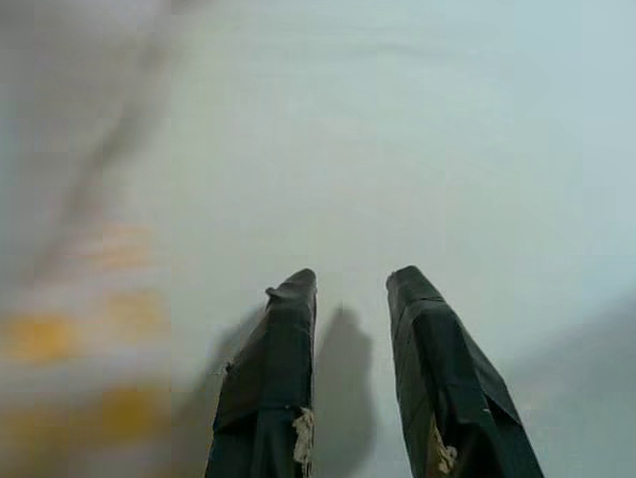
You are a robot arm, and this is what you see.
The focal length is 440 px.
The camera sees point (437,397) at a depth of 68 mm.
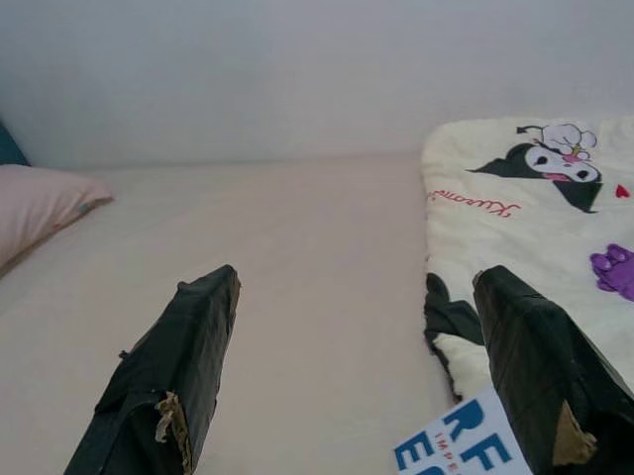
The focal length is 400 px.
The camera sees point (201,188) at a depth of 1011 mm.
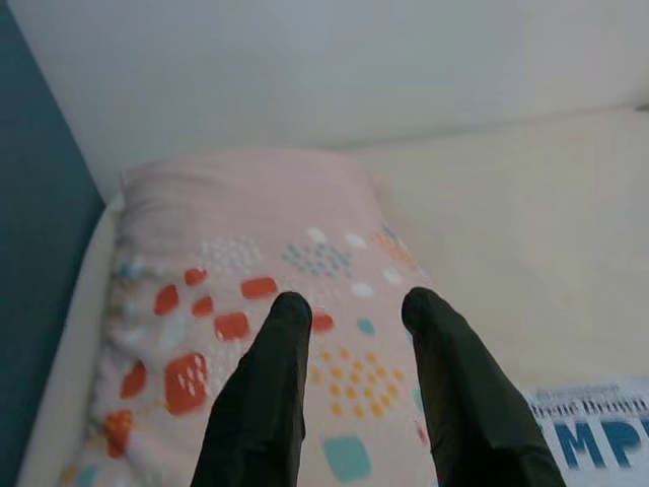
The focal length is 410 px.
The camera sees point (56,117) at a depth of 689 mm.
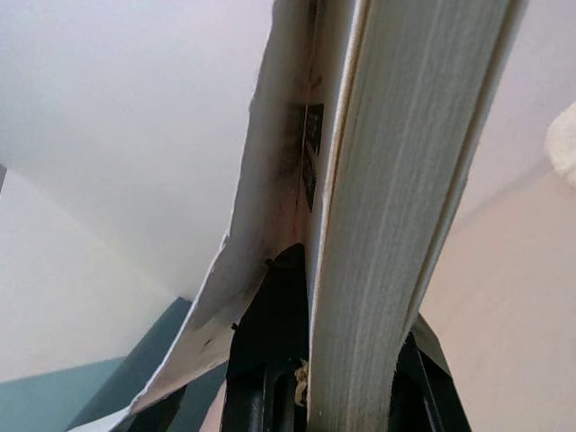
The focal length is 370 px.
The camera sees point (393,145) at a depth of 56 mm.
